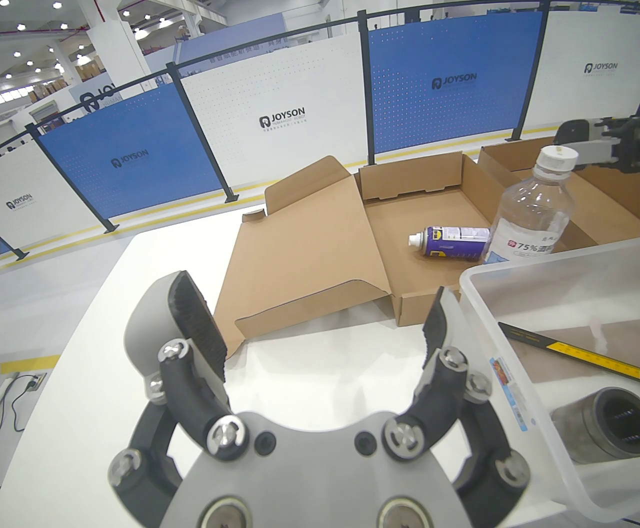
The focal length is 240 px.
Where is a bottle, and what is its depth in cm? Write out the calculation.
Pixel: (533, 220)
Opposite edges: (501, 197), (569, 221)
Apparent size = sqrt((569 - 501)^2 + (221 - 197)^2) = 72 px
True size: about 6.5 cm
Distance = focal length * true size / apparent size = 240 * 6.5 / 72 = 21.7 cm
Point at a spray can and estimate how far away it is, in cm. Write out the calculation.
Pixel: (450, 241)
Opposite edges: (448, 257), (449, 226)
Apparent size = sqrt((449 - 448)^2 + (257 - 226)^2) = 31 px
True size: about 4.5 cm
Distance = focal length * true size / apparent size = 240 * 4.5 / 31 = 34.8 cm
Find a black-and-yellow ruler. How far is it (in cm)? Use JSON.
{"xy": [565, 349], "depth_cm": 24.3}
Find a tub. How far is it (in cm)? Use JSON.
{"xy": [500, 280], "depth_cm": 23.4}
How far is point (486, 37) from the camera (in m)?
1.65
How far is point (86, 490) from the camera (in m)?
0.24
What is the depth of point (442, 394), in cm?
7.3
